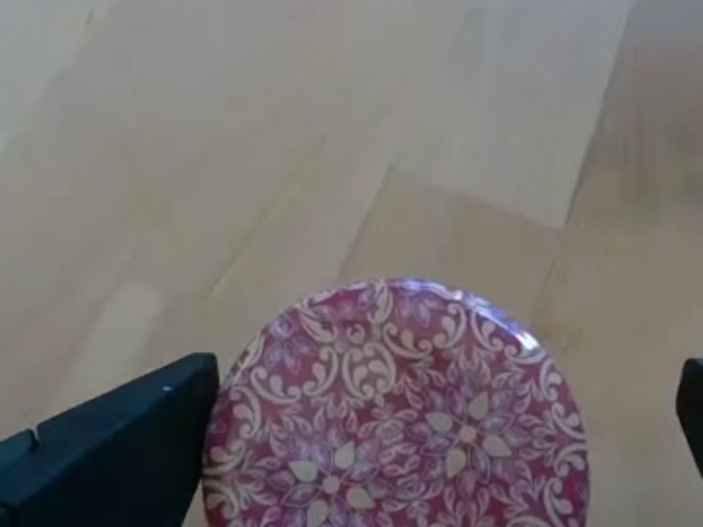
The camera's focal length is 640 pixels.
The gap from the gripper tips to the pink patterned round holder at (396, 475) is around 0.02 m.
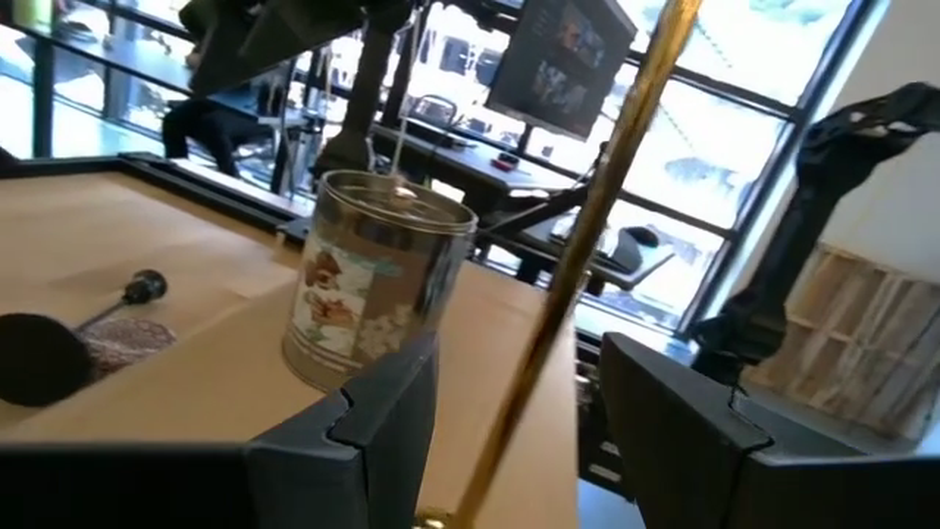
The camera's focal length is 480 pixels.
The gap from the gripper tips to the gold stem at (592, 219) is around 0.03 m.
